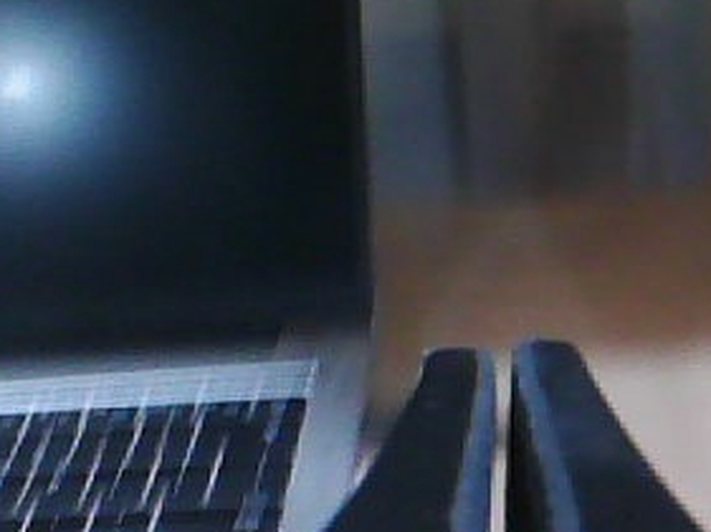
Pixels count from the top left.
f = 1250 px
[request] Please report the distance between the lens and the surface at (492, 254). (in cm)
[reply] 54
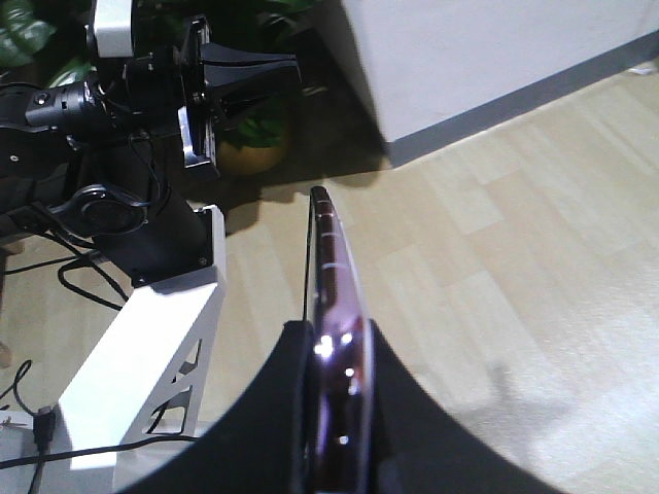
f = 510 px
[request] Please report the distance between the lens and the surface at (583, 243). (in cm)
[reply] 128
